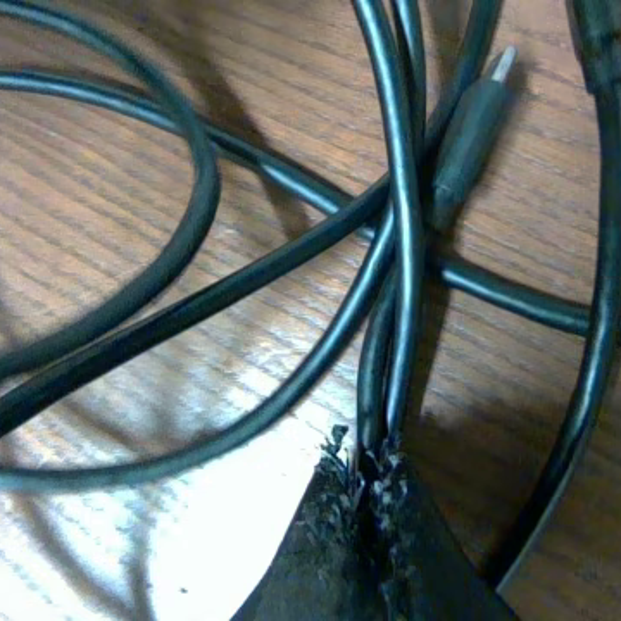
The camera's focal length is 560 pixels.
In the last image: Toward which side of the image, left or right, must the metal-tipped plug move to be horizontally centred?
left
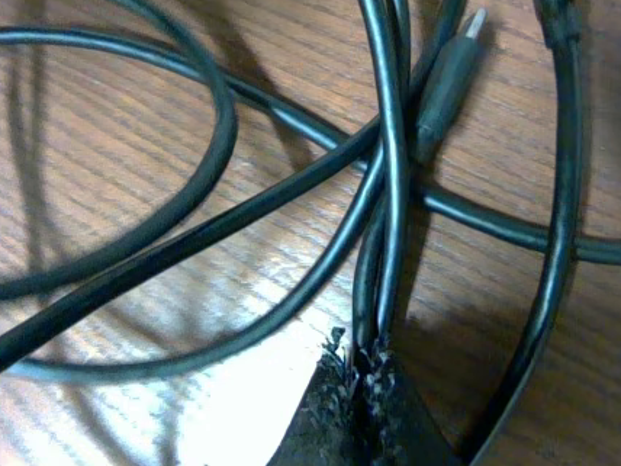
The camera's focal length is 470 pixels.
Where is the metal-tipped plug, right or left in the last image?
right
